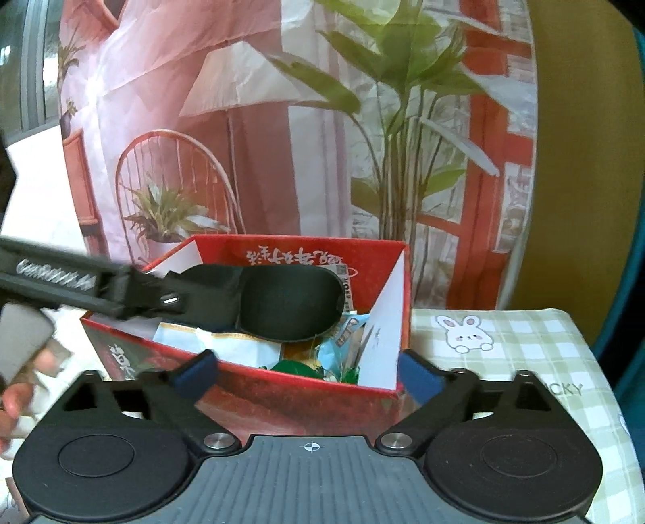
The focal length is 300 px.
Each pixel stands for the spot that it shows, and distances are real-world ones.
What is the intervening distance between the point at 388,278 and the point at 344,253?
0.06 meters

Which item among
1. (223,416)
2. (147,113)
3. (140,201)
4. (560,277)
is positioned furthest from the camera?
(140,201)

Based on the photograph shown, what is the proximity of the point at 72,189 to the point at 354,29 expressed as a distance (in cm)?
94.9

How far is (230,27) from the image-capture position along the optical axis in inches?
14.39

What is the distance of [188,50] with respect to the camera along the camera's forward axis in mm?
408

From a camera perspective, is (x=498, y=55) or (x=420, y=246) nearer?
(x=498, y=55)

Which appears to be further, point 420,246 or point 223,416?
point 420,246

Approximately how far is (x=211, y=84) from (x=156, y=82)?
15.9 cm

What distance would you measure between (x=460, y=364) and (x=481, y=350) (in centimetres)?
4.6

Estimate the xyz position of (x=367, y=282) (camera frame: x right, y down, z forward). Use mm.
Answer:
(72, 3, 374)

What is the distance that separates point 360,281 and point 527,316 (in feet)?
0.96

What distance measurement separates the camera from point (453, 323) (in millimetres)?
403

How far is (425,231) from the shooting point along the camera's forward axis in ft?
1.57

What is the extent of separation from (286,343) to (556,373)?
1.117 feet

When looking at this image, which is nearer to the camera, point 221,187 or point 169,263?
point 169,263

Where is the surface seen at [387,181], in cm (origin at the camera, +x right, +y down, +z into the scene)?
(12.4, -15.8, 45.7)

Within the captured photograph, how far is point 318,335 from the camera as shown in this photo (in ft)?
0.91

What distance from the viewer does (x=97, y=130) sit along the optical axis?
582 millimetres

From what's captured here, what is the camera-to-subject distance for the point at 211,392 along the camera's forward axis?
205 millimetres

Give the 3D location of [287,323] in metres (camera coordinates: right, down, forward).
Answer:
(-0.021, 0.041, 0.282)

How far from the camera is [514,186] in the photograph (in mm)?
354

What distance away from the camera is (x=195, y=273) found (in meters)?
0.36

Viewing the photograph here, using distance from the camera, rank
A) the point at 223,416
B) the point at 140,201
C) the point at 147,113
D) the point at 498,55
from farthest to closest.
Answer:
the point at 140,201 → the point at 147,113 → the point at 498,55 → the point at 223,416
